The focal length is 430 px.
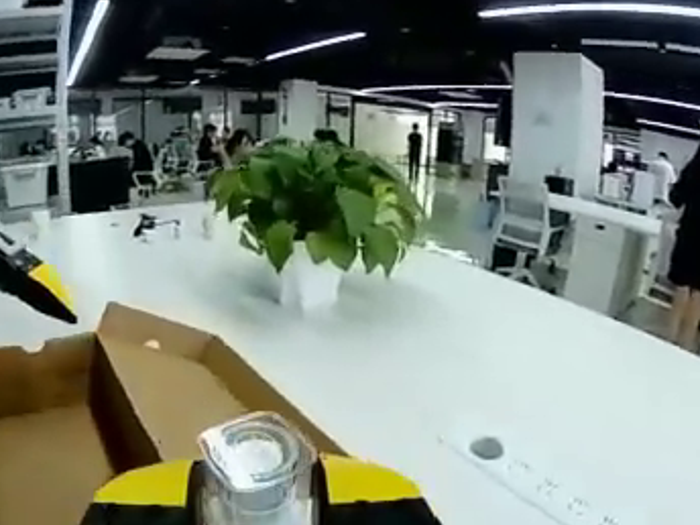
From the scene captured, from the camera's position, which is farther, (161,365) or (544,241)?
(544,241)

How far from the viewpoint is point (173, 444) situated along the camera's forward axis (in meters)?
0.28

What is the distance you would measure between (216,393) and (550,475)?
1.233ft

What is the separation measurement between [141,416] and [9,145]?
607.3cm

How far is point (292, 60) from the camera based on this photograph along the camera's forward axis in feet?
18.70

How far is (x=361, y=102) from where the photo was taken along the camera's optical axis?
18.880 ft

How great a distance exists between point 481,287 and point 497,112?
17.937ft

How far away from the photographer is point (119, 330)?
0.43m

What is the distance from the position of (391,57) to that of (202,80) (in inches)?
108.45

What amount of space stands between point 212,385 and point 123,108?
20.593 ft

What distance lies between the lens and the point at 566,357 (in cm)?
64.3

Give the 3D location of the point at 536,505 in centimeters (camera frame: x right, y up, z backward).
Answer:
(19.2, -22.6, -33.8)

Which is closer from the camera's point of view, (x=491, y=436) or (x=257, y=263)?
(x=491, y=436)

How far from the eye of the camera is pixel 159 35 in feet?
15.58

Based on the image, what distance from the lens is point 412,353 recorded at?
0.63 meters

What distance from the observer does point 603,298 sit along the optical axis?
2.63m

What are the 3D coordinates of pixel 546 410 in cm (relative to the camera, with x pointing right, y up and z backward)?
(26.6, -18.6, -49.9)

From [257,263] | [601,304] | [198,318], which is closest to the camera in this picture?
[198,318]

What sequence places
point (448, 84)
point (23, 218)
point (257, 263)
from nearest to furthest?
point (257, 263) → point (23, 218) → point (448, 84)

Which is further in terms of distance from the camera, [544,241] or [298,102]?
[298,102]

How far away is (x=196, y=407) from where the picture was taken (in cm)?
36.9

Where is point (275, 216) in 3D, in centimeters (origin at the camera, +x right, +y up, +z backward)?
(-11.7, 7.3, -67.4)

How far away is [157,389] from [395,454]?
0.813 feet
